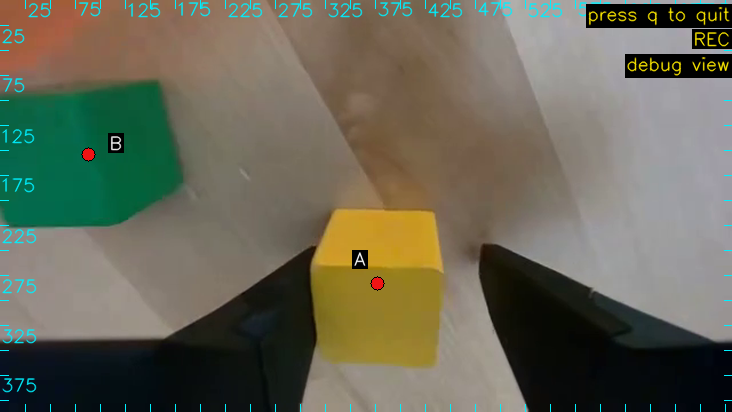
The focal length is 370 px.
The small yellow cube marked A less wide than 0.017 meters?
No.
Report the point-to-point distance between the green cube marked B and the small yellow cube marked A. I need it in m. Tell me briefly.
My estimate is 0.068 meters.
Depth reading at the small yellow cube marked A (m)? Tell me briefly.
I'd estimate 0.082 meters.
